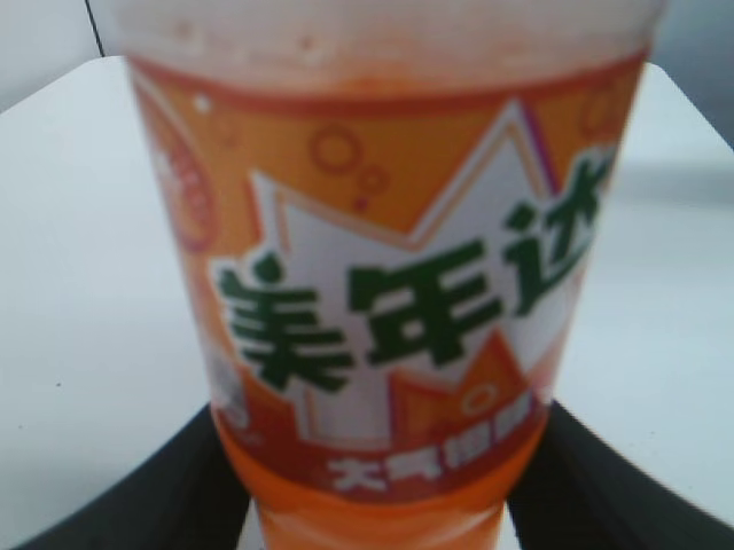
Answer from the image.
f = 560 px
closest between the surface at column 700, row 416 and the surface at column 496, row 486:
the surface at column 496, row 486
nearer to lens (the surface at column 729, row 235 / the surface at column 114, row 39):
the surface at column 729, row 235
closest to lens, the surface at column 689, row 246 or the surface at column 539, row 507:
the surface at column 539, row 507
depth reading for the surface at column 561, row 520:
9cm
